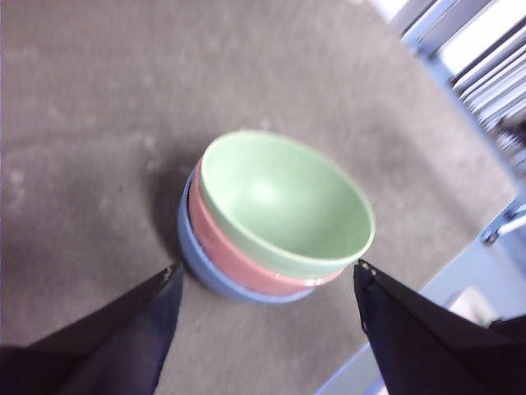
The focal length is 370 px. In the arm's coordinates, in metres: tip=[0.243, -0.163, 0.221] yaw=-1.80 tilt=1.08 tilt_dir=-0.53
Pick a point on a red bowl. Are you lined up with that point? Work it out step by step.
Red bowl: at (215, 248)
Spot straight below the gripper: (133, 383)
Offset right in the picture ≈ 0.021 m
Offset up in the picture ≈ 0.073 m
Picture right, in the arm's axes = (cos(yaw), sin(yaw)) = (cos(-1.80), sin(-1.80)) = (-0.227, -0.974)
Picture up, in the arm's axes = (-sin(yaw), cos(yaw)) = (0.974, -0.227)
Move = offset right × picture right + offset up × picture up = 0.021 × (-0.227, -0.974) + 0.073 × (0.974, -0.227) = (0.066, -0.037) m
New position = tip + move = (0.243, -0.163) + (0.066, -0.037) = (0.309, -0.200) m
Distance to move = √(0.066² + (-0.037)²) = 0.076 m
Lined up (within 0.02 m)? 0.076 ≥ 0.02, so no
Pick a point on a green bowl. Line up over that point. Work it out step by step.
Green bowl: at (283, 202)
Spot straight below the gripper: (133, 383)
Offset right in the picture ≈ 0.104 m
Offset up in the picture ≈ 0.170 m
Picture right, in the arm's axes = (cos(yaw), sin(yaw)) = (cos(-1.80), sin(-1.80)) = (-0.227, -0.974)
Picture up, in the arm's axes = (-sin(yaw), cos(yaw)) = (0.974, -0.227)
Move = offset right × picture right + offset up × picture up = 0.104 × (-0.227, -0.974) + 0.170 × (0.974, -0.227) = (0.142, -0.140) m
New position = tip + move = (0.243, -0.163) + (0.142, -0.140) = (0.385, -0.303) m
Distance to move = √(0.142² + (-0.140)²) = 0.199 m
Lined up already (within 0.02 m)? 0.199 ≥ 0.02, so no
